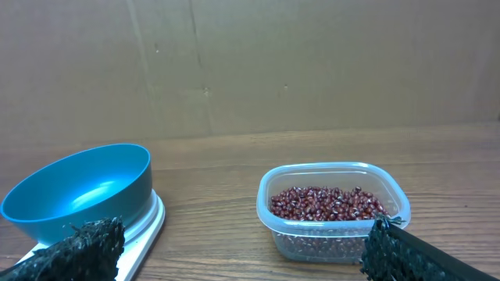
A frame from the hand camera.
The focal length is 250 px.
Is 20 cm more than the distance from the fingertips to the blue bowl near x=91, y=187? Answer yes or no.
no
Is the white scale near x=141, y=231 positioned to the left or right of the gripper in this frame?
Pretty sure it's left.
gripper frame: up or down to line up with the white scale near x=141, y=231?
You'd move down.
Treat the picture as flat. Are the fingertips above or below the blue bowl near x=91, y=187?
The fingertips appear below the blue bowl near x=91, y=187 in the picture.
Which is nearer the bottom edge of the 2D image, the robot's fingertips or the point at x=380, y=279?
The point at x=380, y=279 is nearer the bottom of the 2D image than the robot's fingertips.
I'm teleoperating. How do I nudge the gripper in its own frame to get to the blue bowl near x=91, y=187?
Move 24.4 cm to the left, 15.8 cm down and 24.9 cm forward.
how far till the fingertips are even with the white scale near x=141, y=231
Roughly 17.6 cm ahead of the tips.
